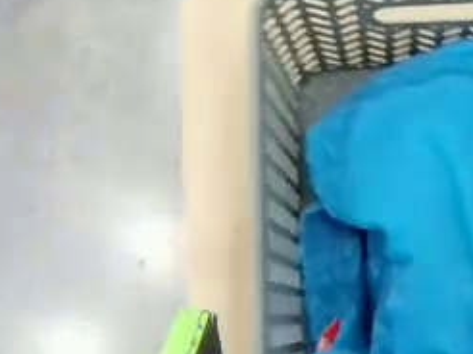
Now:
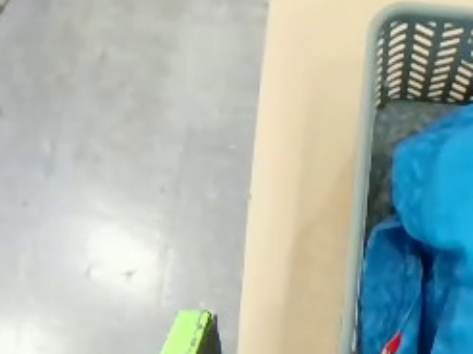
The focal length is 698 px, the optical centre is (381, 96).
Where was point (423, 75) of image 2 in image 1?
[335, 45]
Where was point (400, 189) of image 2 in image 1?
[316, 171]
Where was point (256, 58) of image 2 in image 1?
hidden
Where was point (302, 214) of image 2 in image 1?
[238, 204]
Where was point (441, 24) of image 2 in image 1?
out of view
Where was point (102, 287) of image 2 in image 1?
[117, 280]
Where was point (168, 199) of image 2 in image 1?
[168, 183]
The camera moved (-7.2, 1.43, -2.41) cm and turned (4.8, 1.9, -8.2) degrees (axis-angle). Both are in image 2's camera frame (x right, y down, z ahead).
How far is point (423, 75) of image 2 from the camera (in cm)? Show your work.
Match in image 1: (335, 45)
Lens distortion: small
With the camera's turn undone = (335, 45) rotated by (-4.8, -1.9, 8.2) degrees = (316, 96)
Parallax in x = 316 - 423 = -107 px
Pixels from centre = 316 - 381 = -65 px
Depth = (focal length * move right - pixels from centre * move ahead) / parallax = (698 * (-7.2) - (-65) * (-2.41)) / (-107) = (-5025.6 - 156.65) / (-107) = -5182.25 / (-107) = 48.4 cm
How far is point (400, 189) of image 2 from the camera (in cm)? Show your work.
Match in image 1: (316, 171)
Lens distortion: small
With the camera's turn undone = (316, 171) rotated by (-4.8, -1.9, 8.2) degrees = (277, 219)
Parallax in x = 277 - 400 = -123 px
Pixels from centre = 277 - 381 = -104 px
Depth = (focal length * move right - pixels from centre * move ahead) / parallax = (698 * (-7.2) - (-104) * (-2.41)) / (-123) = (-5025.6 - 250.64) / (-123) = -5276.24 / (-123) = 42.9 cm
